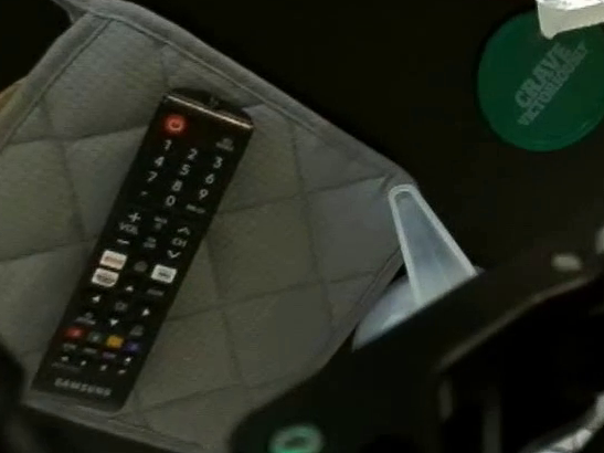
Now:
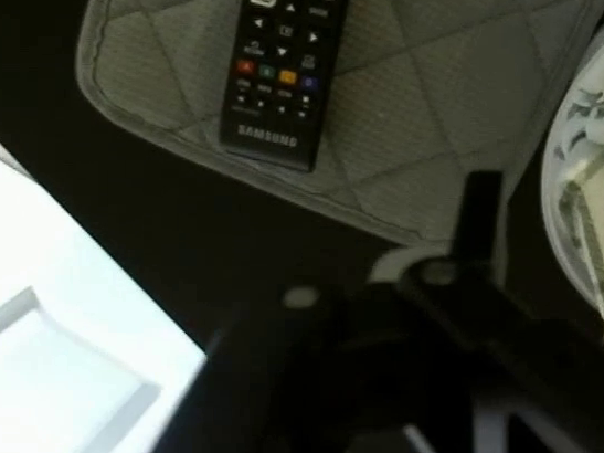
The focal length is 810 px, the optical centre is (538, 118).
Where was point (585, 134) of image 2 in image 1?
hidden
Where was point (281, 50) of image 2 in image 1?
[112, 320]
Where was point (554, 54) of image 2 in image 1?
[344, 314]
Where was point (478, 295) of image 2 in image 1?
on the gripper
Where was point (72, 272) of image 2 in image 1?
out of view
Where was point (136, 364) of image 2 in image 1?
out of view
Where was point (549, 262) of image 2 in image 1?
out of view
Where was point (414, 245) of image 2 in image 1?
out of view
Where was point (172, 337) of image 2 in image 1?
out of view
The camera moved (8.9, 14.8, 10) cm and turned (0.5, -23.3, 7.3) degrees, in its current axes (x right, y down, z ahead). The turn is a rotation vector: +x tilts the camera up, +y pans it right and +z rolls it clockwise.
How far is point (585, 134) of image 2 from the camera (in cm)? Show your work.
Same point in image 1: hidden, so can't triangulate
Depth ≈ 27.1 cm
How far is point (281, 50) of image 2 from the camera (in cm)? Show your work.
Same point in image 1: (112, 320)
Lens distortion: small
Corrected for the turn = (112, 320) rotated by (-0.5, 23.3, -7.3) degrees = (499, 333)
Shift in y = 333 − 50 = 283 px
Pixels from centre = 333 − 118 = 215 px
Depth = (focal length × move down − pixels from centre × move ahead) ÷ shift = (810 × 14.8 − 215 × 10) ÷ 283 = (11988 − 2150) ÷ 283 = 9838 ÷ 283 = 34.8 cm
